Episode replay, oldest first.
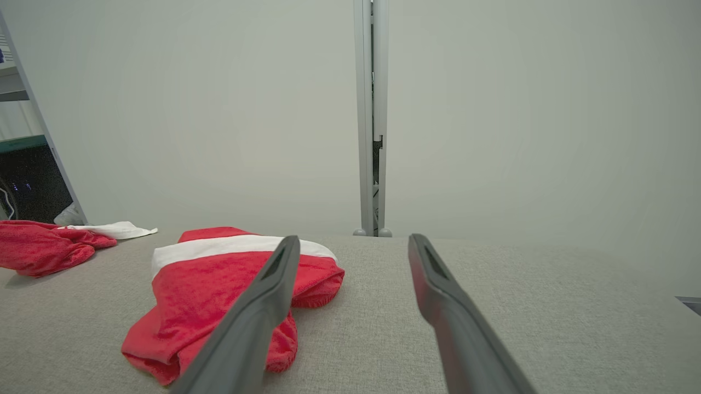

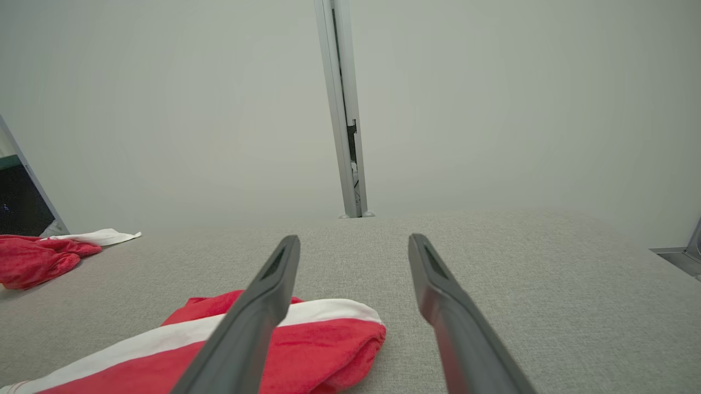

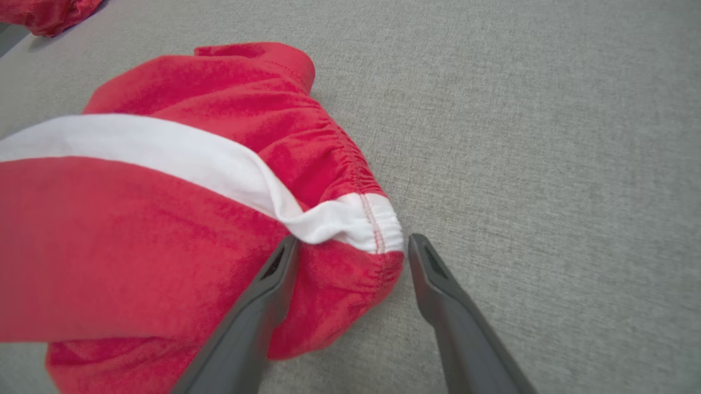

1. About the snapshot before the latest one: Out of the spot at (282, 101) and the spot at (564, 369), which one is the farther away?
Of the spot at (282, 101) and the spot at (564, 369), the more distant from the viewpoint is the spot at (282, 101).
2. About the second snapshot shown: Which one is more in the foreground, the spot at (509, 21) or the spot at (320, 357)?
Looking at the spot at (509, 21) and the spot at (320, 357), the camera sits closer to the spot at (320, 357).
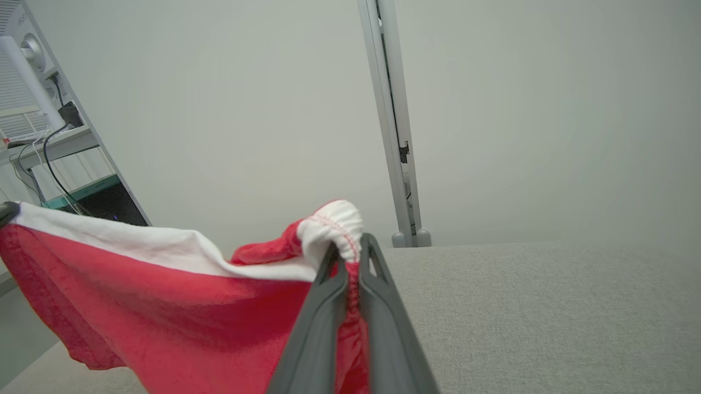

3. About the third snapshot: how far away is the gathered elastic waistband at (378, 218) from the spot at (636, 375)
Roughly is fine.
distance from the spot at (636, 375) to the gathered elastic waistband at (378, 218) is roughly 0.10 metres
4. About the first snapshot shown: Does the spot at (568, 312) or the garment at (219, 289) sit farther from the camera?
Out of the spot at (568, 312) and the garment at (219, 289), the one further from the camera is the spot at (568, 312).
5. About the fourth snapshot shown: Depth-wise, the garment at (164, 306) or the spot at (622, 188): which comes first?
Weighing the garment at (164, 306) against the spot at (622, 188) for camera distance, the nearer is the garment at (164, 306).
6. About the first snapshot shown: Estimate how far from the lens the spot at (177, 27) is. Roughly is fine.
The camera is separated from the spot at (177, 27) by 0.62 metres.
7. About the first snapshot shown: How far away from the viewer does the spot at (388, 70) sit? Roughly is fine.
The spot at (388, 70) sits 0.60 metres from the camera.
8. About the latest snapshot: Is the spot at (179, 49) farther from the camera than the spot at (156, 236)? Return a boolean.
True
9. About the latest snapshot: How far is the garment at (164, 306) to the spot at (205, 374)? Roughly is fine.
The 3D distance between the garment at (164, 306) and the spot at (205, 374) comes to 0.05 metres.
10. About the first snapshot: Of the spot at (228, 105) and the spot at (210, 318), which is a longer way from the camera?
Comparing the spot at (228, 105) with the spot at (210, 318), the object at greater depth is the spot at (228, 105).
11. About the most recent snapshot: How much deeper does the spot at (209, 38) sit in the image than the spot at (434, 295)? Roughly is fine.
The additional distance from the camera to the spot at (209, 38), beyond the spot at (434, 295), is 0.29 metres.
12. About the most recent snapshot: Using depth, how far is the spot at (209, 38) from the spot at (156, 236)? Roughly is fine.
The direct distance between the spot at (209, 38) and the spot at (156, 236) works out to 0.70 metres.
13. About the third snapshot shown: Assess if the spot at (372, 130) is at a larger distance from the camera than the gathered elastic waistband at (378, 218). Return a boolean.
True
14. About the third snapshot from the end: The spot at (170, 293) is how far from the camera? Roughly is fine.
Relative to the camera, the spot at (170, 293) sits at a depth of 0.33 metres.
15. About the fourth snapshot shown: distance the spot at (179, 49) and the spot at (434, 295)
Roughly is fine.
Measured in 3D, the distance from the spot at (179, 49) to the spot at (434, 295) is 0.82 metres.
